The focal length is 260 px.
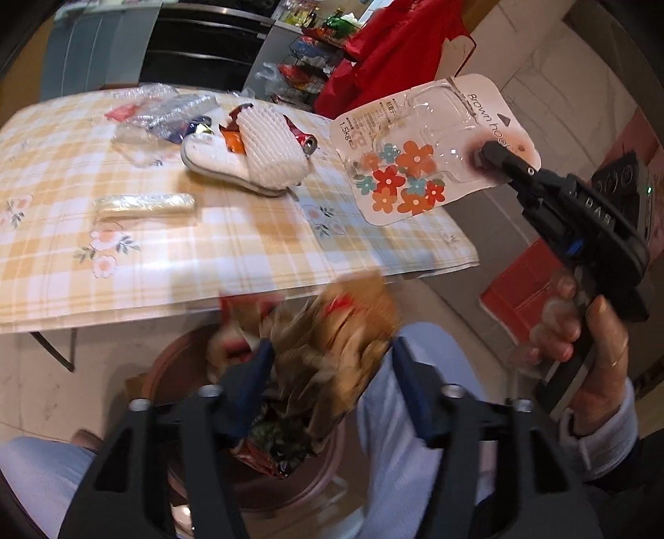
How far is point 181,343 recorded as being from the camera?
10.55 inches

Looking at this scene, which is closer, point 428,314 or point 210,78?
point 428,314

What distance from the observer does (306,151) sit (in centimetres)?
41.0

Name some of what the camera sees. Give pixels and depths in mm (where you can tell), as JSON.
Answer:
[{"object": "white slipper", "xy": [257, 154], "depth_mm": 263}, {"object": "checked tablecloth", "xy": [249, 249], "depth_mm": 260}, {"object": "pale wrapped stick", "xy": [145, 205], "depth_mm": 213}, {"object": "round brown bin", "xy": [166, 373], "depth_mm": 250}, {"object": "crumpled brown-and-red paper wad", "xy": [328, 336]}]

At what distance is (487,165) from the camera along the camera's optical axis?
0.157 metres

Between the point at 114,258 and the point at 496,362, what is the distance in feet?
5.601

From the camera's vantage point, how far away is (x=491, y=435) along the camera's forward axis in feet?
0.201

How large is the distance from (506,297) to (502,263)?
7.75 inches

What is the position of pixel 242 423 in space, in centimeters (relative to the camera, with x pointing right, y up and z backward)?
(-2.8, -4.8, -6.9)

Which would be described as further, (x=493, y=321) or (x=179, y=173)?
(x=493, y=321)

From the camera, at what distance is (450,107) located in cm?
16.1

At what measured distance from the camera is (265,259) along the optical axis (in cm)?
26.3

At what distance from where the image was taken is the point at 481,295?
1.153 meters

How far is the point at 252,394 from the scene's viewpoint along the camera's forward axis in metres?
0.082

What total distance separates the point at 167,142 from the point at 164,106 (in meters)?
0.069

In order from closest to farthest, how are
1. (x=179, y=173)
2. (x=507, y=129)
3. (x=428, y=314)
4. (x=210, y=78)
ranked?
1. (x=507, y=129)
2. (x=179, y=173)
3. (x=428, y=314)
4. (x=210, y=78)

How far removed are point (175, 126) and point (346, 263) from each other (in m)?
0.324

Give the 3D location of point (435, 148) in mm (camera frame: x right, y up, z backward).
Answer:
(84, 101, -173)
